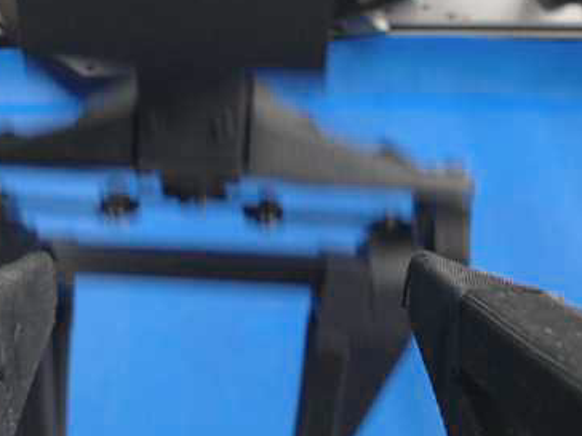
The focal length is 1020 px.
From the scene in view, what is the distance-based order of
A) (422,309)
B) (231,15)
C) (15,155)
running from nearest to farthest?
1. (422,309)
2. (231,15)
3. (15,155)

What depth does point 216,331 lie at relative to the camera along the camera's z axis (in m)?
0.51

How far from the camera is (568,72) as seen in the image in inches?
26.44

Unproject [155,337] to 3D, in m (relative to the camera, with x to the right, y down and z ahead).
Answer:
(-0.067, 0.060, 0.505)

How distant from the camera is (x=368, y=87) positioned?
65.1cm

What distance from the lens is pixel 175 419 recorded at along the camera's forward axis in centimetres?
47.4

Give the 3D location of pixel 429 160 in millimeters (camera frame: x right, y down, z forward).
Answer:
(82, -34, 613)

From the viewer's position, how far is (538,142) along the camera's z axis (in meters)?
0.63

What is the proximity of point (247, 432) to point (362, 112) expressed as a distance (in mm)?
242

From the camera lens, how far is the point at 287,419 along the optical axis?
0.48 metres

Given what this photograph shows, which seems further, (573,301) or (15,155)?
(573,301)

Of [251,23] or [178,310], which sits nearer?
[251,23]

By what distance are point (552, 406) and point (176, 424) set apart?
382 mm

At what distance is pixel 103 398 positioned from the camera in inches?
18.81

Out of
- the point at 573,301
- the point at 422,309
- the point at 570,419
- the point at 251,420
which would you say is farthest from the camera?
the point at 573,301

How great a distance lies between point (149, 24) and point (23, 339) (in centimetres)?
7.9

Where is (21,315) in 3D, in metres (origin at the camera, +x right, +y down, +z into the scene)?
(-0.039, 0.014, 0.145)

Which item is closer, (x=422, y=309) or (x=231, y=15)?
(x=422, y=309)

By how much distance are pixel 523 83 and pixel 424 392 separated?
25.4cm

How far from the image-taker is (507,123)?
2.109ft

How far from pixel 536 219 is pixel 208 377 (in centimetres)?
21.6

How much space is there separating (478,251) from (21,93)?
0.947 ft

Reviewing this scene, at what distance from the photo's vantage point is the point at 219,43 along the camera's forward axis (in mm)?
204
